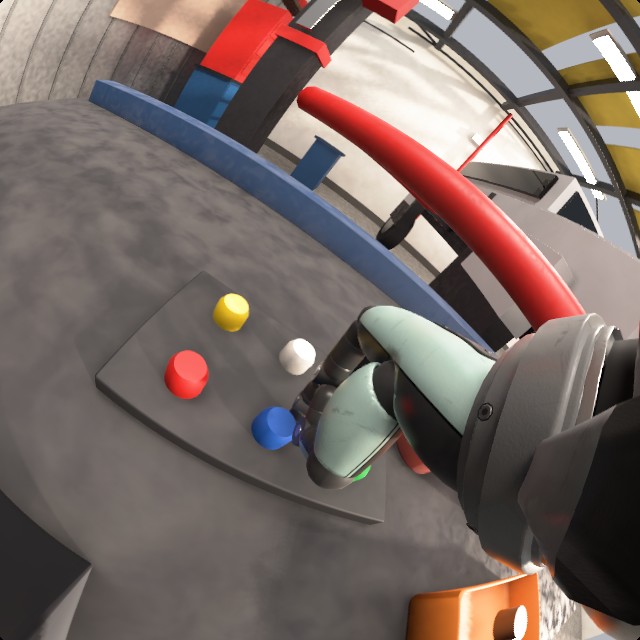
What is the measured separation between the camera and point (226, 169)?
1.399 ft

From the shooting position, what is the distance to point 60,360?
0.367ft

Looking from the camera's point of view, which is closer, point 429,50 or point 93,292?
point 93,292

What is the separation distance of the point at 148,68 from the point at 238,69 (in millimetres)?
1440

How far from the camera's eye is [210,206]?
13.33 inches

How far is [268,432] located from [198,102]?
442.2cm

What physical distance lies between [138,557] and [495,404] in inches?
6.53

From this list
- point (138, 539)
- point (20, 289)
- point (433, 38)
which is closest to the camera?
point (138, 539)

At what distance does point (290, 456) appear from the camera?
0.530 feet

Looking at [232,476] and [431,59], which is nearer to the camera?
[232,476]

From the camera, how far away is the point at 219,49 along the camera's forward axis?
225.7 cm

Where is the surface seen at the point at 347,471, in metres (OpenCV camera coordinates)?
(0.010, 0.058, 0.092)

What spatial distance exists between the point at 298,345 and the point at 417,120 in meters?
6.65

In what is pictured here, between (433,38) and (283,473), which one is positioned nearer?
(283,473)

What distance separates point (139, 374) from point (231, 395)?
0.201 ft

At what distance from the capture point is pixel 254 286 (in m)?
0.28

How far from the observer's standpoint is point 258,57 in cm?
248.0

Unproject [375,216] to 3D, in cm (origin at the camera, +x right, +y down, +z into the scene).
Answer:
(132.6, -247.3, 607.9)

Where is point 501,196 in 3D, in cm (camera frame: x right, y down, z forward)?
(144.4, -98.2, 166.8)

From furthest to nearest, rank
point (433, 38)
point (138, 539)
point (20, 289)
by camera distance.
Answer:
point (433, 38) > point (20, 289) > point (138, 539)

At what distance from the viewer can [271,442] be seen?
0.490 feet

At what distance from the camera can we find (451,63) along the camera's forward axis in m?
3.61

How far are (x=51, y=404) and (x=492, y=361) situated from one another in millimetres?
208
